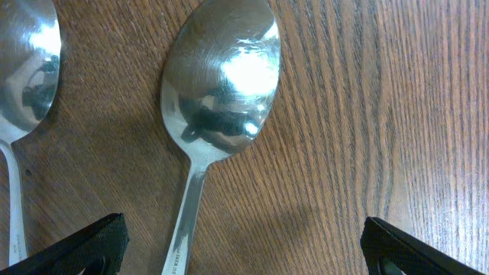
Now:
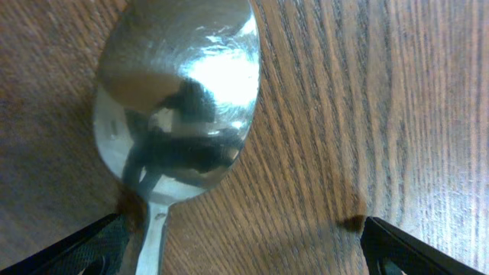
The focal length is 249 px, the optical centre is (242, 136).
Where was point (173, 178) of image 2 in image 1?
[211, 143]
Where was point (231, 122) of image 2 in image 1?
[257, 105]
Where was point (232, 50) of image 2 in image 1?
[261, 49]
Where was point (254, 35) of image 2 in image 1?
[276, 39]
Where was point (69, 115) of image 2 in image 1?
[136, 96]
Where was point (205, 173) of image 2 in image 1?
[235, 142]
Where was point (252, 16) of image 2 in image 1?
[275, 25]
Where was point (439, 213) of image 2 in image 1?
[424, 186]
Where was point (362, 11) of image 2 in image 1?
[357, 22]
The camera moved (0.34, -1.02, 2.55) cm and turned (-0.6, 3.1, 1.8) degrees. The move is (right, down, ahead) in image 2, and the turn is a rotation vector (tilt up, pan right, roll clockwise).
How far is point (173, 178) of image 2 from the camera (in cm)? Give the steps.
In image 1: (211, 143)
Lens distortion: small
Without the rotation = (211, 143) rotated by (0.6, -3.1, -1.8) degrees = (197, 142)
Shift in y = 142 - 178 = -36 px
Pixels from centre = 142 - 136 = 6 px
Depth = (focal length * move down - pixels from centre * move ahead) / shift = (249 * (-1.02) - 6 * 2.55) / (-36) = (-253.98 - 15.3) / (-36) = -269.28 / (-36) = 7.5 cm
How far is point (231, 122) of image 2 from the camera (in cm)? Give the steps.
In image 1: (257, 105)
Lens distortion: small
Without the rotation = (257, 105) rotated by (0.6, -3.1, -1.8) degrees = (243, 102)
Shift in y = 102 - 122 = -20 px
Pixels from centre = 102 - 136 = -34 px
Depth = (focal length * move down - pixels from centre * move ahead) / shift = (249 * (-1.02) - (-34) * 2.55) / (-20) = (-253.98 - (-86.7)) / (-20) = -167.28 / (-20) = 8.4 cm
